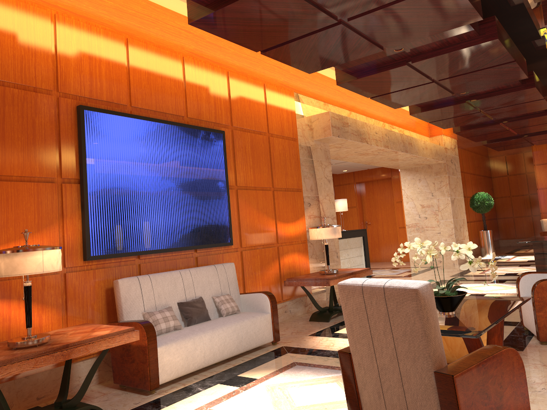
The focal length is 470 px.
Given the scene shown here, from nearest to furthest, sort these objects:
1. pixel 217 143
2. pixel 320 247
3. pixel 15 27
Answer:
pixel 15 27 → pixel 217 143 → pixel 320 247

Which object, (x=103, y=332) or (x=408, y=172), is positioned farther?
(x=408, y=172)

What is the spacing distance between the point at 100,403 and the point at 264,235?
3.17m

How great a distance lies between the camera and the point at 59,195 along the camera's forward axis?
4.24 m

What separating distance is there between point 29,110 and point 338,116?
16.8 ft

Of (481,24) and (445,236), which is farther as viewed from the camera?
(445,236)

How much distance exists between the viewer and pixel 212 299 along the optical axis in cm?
511

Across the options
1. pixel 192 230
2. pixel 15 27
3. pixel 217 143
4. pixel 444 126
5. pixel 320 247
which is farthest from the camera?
pixel 444 126

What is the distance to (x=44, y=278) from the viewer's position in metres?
4.02

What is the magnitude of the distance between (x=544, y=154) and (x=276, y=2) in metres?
14.3

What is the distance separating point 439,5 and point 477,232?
41.8 feet

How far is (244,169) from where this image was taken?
634 centimetres

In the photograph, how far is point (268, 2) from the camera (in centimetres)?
423

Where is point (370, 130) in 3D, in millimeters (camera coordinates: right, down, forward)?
(1849, -1060, 9025)

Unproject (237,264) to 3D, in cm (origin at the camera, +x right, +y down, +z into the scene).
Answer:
(-45, 99, 600)

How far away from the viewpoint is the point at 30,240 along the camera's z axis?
13.0 feet

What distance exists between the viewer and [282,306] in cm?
671

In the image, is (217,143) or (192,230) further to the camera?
(217,143)

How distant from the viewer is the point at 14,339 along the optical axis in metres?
3.28

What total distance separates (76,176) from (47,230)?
0.57 meters

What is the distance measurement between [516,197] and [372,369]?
58.2 feet

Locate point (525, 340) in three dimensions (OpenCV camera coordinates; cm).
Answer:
(245, 150, 460)

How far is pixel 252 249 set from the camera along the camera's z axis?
20.7 feet
